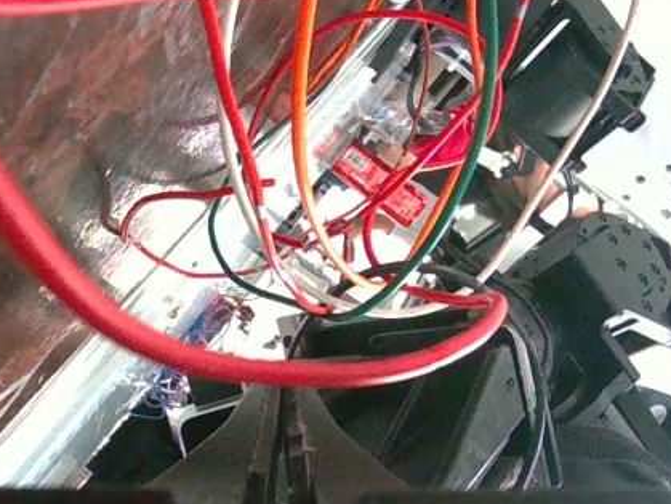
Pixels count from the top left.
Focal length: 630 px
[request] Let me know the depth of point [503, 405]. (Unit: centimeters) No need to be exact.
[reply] 17 centimeters
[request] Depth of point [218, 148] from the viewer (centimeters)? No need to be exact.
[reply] 17 centimeters
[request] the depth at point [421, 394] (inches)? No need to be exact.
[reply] 7 inches
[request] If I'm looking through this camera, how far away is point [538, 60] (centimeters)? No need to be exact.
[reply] 43 centimeters
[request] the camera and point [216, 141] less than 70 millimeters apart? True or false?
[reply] False
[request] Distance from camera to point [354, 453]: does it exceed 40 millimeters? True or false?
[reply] True
